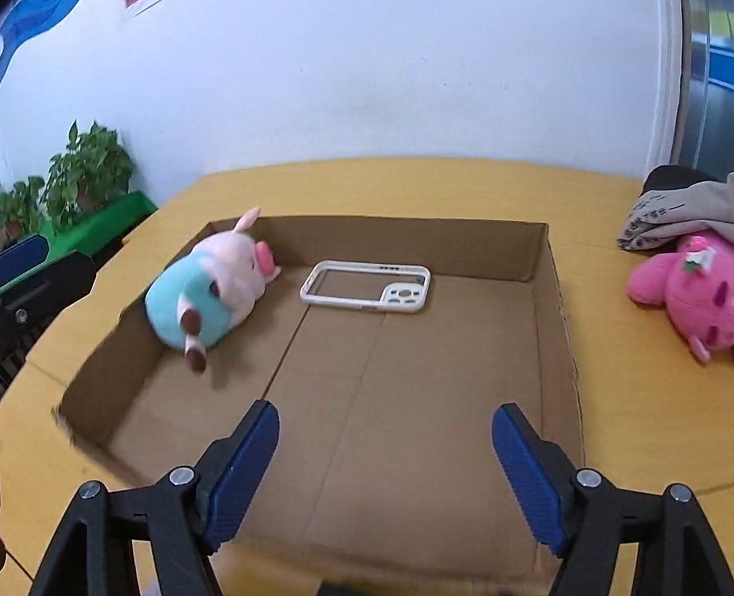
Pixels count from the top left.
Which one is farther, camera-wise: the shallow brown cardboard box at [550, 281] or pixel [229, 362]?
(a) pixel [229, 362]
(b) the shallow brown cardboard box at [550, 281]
a

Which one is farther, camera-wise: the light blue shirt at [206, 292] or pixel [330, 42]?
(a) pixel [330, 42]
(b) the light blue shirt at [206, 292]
a

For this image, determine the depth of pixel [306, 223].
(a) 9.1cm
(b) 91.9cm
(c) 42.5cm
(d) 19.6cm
c

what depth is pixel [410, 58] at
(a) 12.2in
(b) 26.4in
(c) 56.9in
b

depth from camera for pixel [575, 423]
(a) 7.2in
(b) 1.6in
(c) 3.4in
a

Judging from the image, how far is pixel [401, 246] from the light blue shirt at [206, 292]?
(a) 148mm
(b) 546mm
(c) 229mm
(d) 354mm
c

